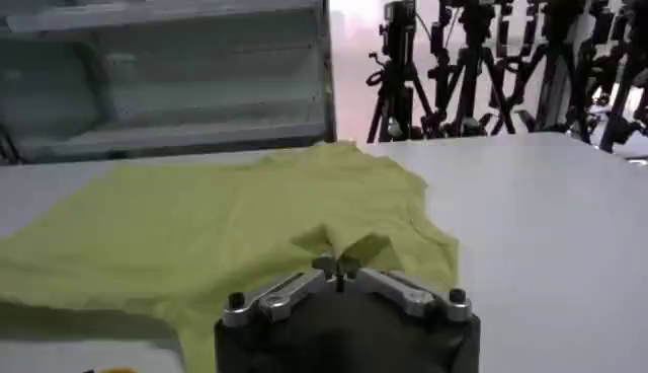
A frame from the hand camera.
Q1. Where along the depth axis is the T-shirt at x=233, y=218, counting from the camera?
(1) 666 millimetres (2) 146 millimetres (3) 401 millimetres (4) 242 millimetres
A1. (3) 401 millimetres

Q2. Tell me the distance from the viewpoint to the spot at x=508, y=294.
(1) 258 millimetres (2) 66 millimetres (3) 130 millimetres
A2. (1) 258 millimetres

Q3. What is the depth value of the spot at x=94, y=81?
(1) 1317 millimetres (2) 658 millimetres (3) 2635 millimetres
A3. (1) 1317 millimetres

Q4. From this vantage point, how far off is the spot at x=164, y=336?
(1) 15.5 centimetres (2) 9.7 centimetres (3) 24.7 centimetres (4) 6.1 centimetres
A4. (3) 24.7 centimetres

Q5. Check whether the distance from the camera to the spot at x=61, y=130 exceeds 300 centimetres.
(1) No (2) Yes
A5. (1) No

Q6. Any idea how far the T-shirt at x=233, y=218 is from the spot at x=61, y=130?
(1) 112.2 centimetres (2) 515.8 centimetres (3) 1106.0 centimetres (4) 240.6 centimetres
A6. (1) 112.2 centimetres

